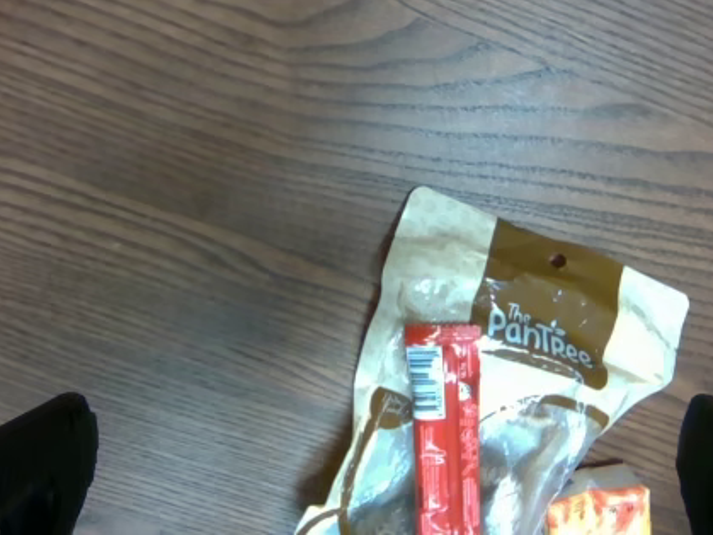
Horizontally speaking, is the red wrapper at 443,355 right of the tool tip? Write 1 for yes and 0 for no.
1

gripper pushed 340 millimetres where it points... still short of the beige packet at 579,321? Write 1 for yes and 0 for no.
0

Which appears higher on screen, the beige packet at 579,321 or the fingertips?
the beige packet at 579,321

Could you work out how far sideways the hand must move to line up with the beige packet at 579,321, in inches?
right 3.7

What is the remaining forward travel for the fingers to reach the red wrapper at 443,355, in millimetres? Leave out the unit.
124

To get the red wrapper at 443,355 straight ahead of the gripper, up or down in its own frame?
down

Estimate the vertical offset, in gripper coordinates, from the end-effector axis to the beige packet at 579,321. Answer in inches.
down 3.1

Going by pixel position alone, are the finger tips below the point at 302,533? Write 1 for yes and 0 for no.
0

